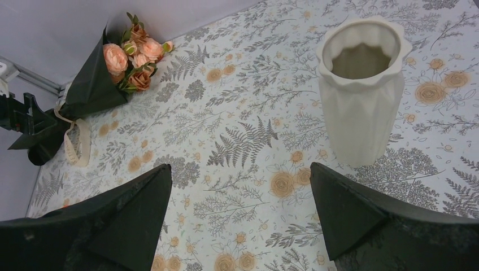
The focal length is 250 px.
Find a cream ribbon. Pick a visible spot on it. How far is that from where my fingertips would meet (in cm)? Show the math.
Where the fingertips would meet: pixel (240, 168), depth ≈ 14.9 cm
Cream ribbon: pixel (80, 162), depth ≈ 67.2 cm
Forward = object depth - fingertip depth = 67.2 - 14.9 = 52.3 cm
Right of the fingertips ≈ -44.7 cm
Down from the fingertips ≈ 4.8 cm
Distance = √(forward² + right² + down²) = √(52.3² + (-44.7)² + 4.8²) = 69.0 cm
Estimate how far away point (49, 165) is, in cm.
72.7
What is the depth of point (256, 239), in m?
0.41
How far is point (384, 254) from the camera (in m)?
0.07
